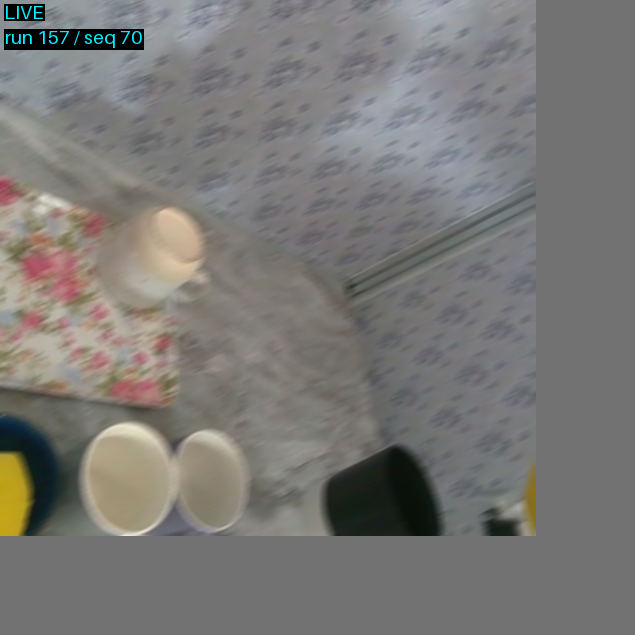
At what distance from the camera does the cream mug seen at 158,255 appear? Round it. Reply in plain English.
Approximately 50 cm.
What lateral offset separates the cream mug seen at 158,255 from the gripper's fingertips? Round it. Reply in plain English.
Estimate: 12 cm left.
